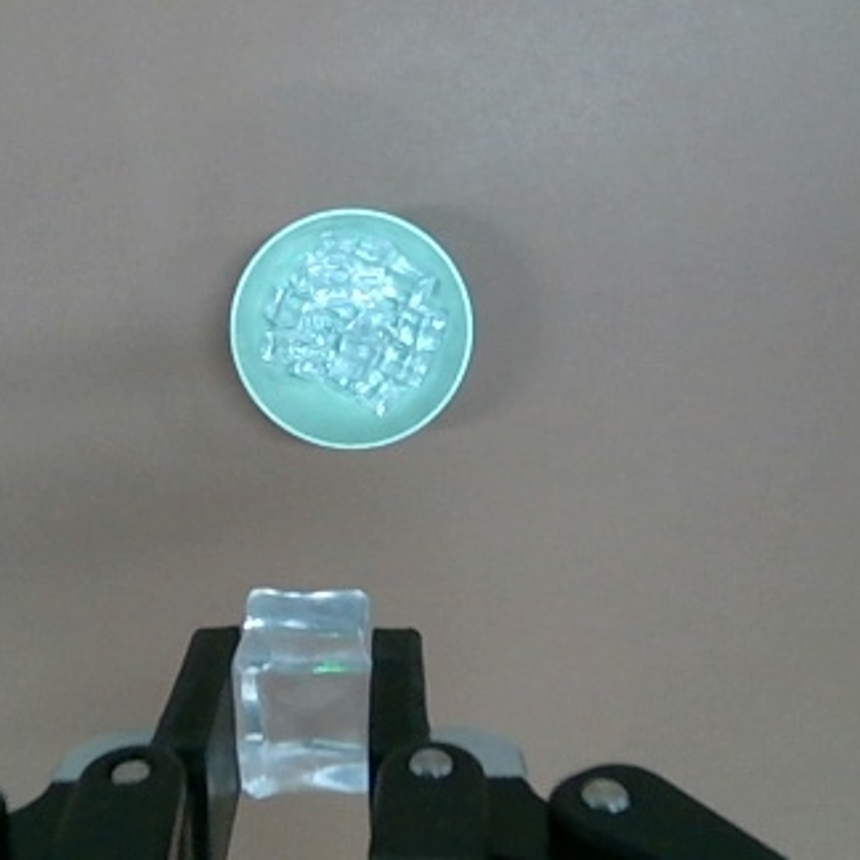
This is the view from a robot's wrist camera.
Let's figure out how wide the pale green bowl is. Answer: ~0.134 metres
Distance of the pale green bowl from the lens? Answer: ~0.596 metres
